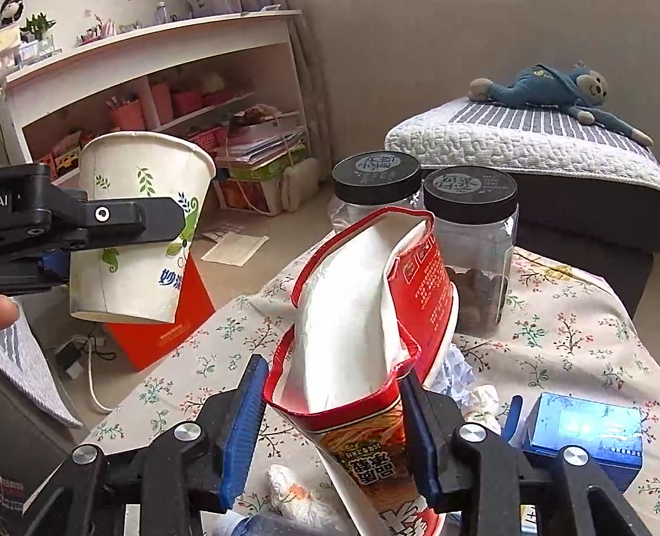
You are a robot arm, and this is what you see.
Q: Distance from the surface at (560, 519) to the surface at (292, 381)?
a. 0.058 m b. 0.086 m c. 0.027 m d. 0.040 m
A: b
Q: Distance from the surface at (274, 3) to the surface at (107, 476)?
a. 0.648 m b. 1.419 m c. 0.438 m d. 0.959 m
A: b
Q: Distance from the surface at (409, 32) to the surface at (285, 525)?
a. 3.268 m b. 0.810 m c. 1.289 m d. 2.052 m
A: c
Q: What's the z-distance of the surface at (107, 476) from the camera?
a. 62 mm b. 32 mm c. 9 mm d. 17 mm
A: a
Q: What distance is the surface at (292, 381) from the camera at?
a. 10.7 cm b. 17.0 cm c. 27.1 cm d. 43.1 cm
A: a
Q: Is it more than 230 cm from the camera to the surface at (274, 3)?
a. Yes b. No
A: b
